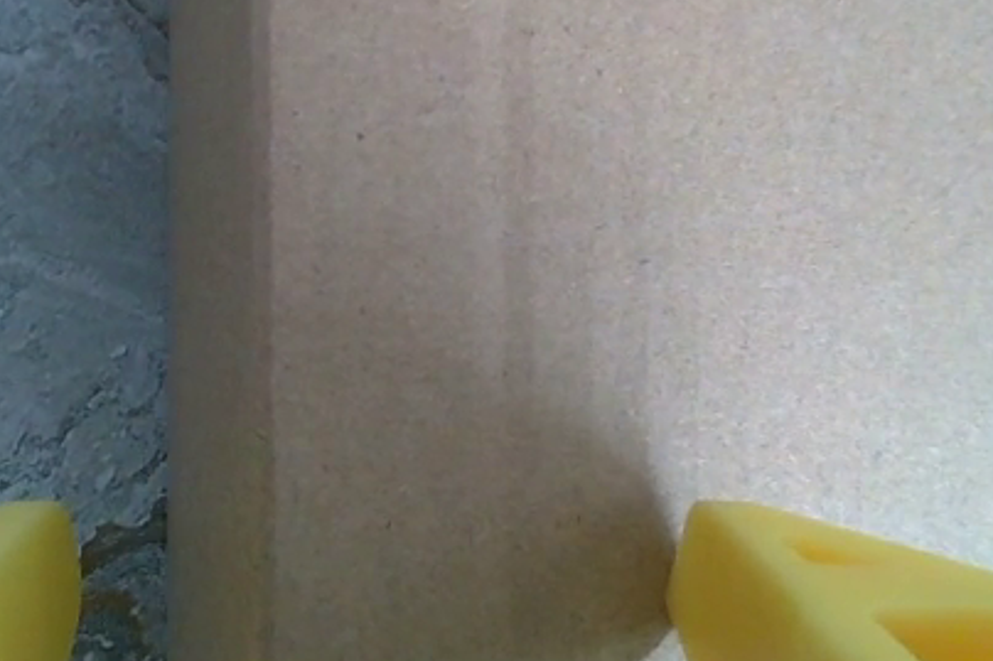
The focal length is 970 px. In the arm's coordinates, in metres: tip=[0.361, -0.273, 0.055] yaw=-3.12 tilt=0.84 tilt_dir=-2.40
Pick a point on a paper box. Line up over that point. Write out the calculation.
Paper box: at (600, 94)
Spot straight below the gripper: (379, 555)
Gap right in the image ≈ 0.019 m
Gap up in the image ≈ 0.045 m
Image right, in the arm's axes = (cos(yaw), sin(yaw)) = (cos(-3.12), sin(-3.12)) = (-1.000, -0.022)
Image up, in the arm's axes = (-sin(yaw), cos(yaw)) = (0.022, -1.000)
Move = gap right · image right + gap up · image up = 0.019 · (-1.000, -0.022) + 0.045 · (0.022, -1.000) = (-0.018, -0.045) m
Goal = tip + move = (0.361, -0.273) + (-0.018, -0.045) = (0.343, -0.318) m
Distance to move = √((-0.018)² + (-0.045)²) = 0.048 m
Lined up already (within 0.02 m)? 0.048 ≥ 0.02, so no
